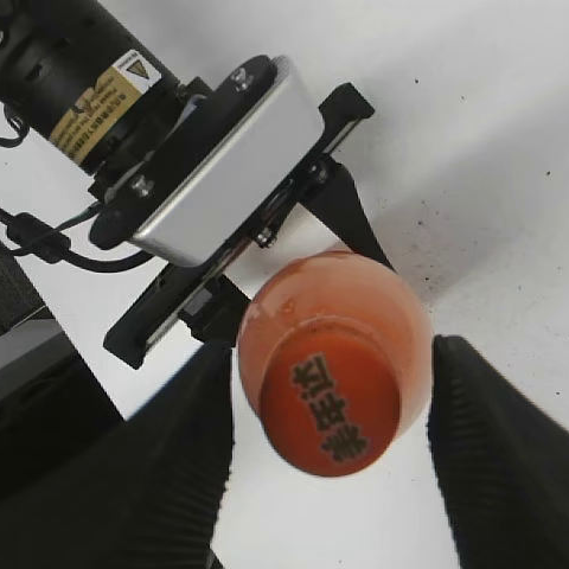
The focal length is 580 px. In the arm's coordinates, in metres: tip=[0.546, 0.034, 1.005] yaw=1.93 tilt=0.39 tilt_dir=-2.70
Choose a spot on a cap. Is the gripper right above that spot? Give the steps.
Cap: at (330, 402)
Spot straight below the gripper: (332, 385)
Offset right in the picture ≈ -0.001 m
Offset up in the picture ≈ -0.002 m
Picture right, in the arm's axes = (cos(yaw), sin(yaw)) = (cos(1.93), sin(1.93)) = (-0.352, 0.936)
Picture up, in the arm's axes = (-sin(yaw), cos(yaw)) = (-0.936, -0.352)
Move = offset right · picture right + offset up · picture up = -0.001 · (-0.352, 0.936) + (-0.002) · (-0.936, -0.352) = (0.002, 0.000) m
New position = tip + move = (0.546, 0.034) + (0.002, 0.000) = (0.548, 0.034) m
Distance to move = √(0.002² + 0.000²) = 0.002 m
Lined up (within 0.02 m)? 0.002 < 0.02, so yes
